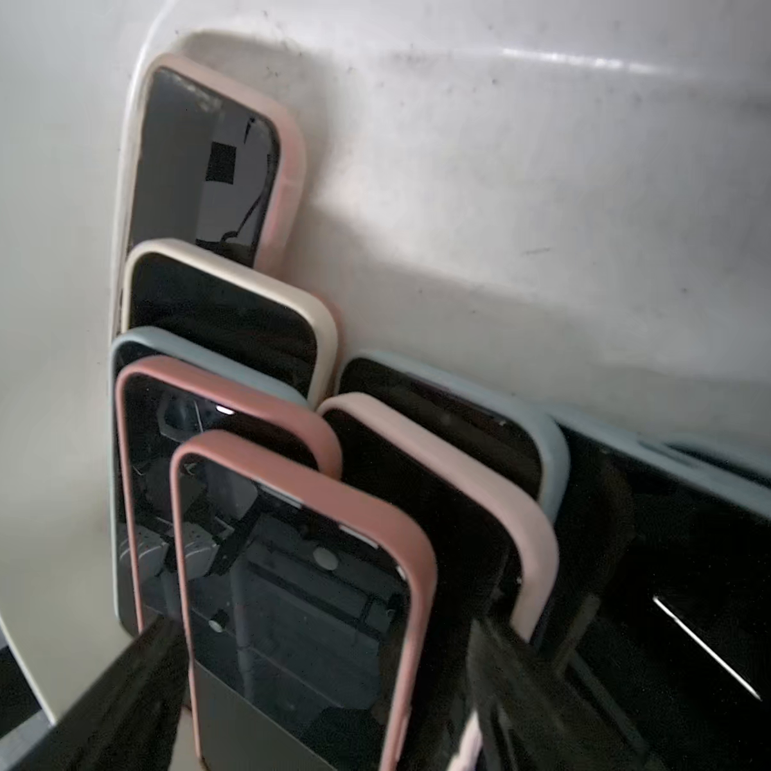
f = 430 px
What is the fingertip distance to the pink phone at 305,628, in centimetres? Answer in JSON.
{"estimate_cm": 2}
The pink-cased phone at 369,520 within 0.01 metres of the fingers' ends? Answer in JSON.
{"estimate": false}
